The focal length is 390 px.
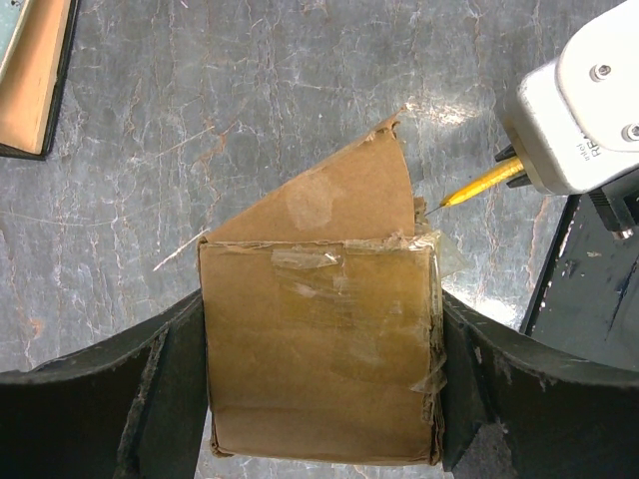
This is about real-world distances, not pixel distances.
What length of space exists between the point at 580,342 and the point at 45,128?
504mm

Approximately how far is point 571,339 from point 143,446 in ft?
1.193

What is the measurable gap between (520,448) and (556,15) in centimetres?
35.2

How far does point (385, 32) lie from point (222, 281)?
285mm

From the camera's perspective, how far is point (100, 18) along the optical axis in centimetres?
33.3

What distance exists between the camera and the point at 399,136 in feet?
1.076

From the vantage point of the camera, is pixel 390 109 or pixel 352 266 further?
pixel 390 109

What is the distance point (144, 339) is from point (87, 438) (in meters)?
0.024

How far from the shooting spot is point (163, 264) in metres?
0.359

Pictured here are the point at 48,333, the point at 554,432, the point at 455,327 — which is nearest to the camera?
the point at 554,432

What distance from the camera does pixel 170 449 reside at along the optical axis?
0.092m

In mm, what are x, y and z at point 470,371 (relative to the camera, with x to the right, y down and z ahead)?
(33, 30, 89)

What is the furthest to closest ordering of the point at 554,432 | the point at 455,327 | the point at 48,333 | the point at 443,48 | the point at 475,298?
the point at 48,333, the point at 475,298, the point at 443,48, the point at 455,327, the point at 554,432

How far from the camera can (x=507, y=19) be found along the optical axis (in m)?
0.310

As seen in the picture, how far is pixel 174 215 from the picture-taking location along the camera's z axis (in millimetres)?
352

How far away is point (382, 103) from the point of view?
1.068 feet

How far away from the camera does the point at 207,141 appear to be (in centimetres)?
34.0

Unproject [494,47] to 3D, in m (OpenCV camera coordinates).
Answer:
(0.136, -0.156, 0.313)

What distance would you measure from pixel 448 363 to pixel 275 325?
0.161 ft

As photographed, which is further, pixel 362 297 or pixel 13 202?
pixel 13 202

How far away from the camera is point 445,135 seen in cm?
32.5

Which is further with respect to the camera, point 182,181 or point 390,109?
point 182,181

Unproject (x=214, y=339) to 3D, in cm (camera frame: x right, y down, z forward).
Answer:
(-3.3, 2.9, 11.6)
